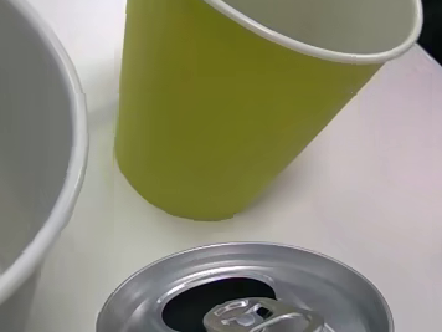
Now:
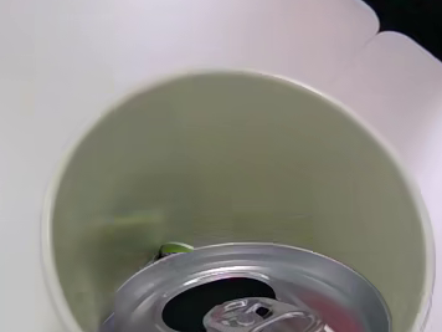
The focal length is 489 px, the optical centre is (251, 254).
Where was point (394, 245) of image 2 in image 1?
[386, 22]
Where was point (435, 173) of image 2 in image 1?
[393, 102]
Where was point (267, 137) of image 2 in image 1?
out of view
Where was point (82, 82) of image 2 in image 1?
out of view
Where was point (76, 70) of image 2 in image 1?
out of view
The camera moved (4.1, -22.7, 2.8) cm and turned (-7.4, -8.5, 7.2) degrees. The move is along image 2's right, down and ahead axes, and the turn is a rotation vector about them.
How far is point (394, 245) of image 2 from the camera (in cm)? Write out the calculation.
Match in image 1: (386, 22)
Lens distortion: small
With the camera's turn undone = (386, 22) rotated by (7.4, 8.5, -7.2) degrees = (443, -99)
Parallax in y = -99 - 245 = -344 px
Pixels from centre = -99 - 254 = -353 px
Depth = (focal length * move down - pixels from centre * move ahead) / parallax = (489 * (-22.7) - (-353) * 2.8) / (-344) = (-11100.3 - (-988.4)) / (-344) = -10111.9 / (-344) = 29.4 cm
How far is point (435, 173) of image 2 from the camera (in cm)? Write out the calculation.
Match in image 1: (393, 102)
Lens distortion: small
With the camera's turn undone = (393, 102) rotated by (7.4, 8.5, -7.2) degrees = (459, -5)
Parallax in y = -5 - 173 = -178 px
Pixels from centre = -5 - 254 = -259 px
Depth = (focal length * move down - pixels from centre * move ahead) / parallax = (489 * (-22.7) - (-259) * 2.8) / (-178) = (-11100.3 - (-725.2)) / (-178) = -10375.1 / (-178) = 58.3 cm
